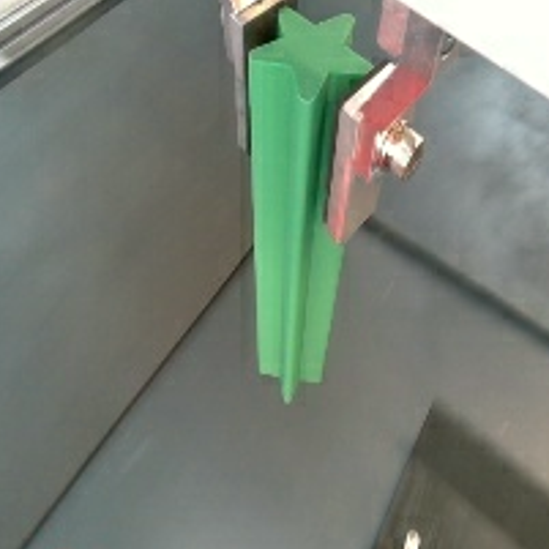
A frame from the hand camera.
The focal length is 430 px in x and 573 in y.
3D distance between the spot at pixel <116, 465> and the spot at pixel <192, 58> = 28 centimetres
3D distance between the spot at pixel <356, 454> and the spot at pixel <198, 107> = 27 centimetres
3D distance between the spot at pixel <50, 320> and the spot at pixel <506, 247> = 40 centimetres
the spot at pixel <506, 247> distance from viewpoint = 39 centimetres
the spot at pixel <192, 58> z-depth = 40 centimetres
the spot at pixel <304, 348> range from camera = 21 centimetres
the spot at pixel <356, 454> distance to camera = 35 centimetres
